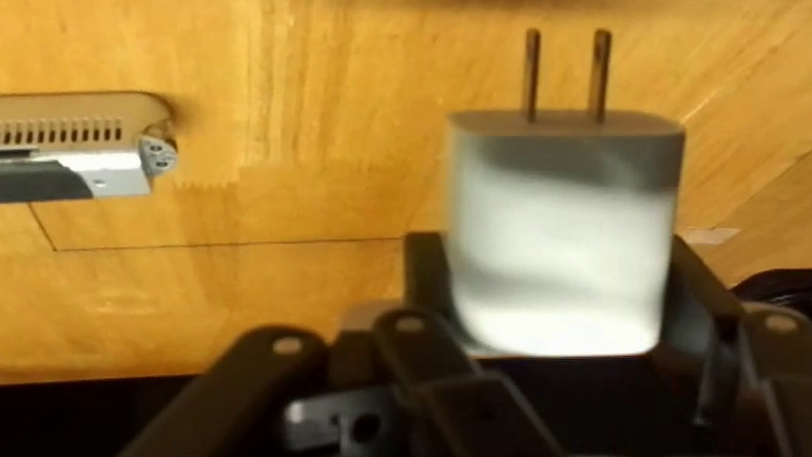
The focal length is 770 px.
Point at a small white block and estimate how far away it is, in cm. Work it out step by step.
Position in the image: (568, 204)
Endpoints: (448, 188), (677, 198)
Size in pixels = sqrt((677 - 448)^2 + (198 - 188)^2) = 229 px
Actual size: about 4.2 cm
Depth = focal length * actual size / size in pixels = 770 * 4.2 / 229 = 14.1 cm
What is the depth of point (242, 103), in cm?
24.4
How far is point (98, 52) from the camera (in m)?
0.215
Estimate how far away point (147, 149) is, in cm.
23.1
